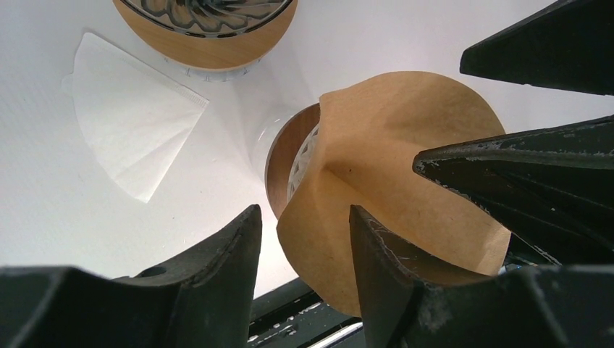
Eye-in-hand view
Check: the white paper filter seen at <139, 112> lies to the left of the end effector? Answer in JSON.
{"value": true}

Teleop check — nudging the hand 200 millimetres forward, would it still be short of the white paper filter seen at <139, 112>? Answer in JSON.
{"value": false}

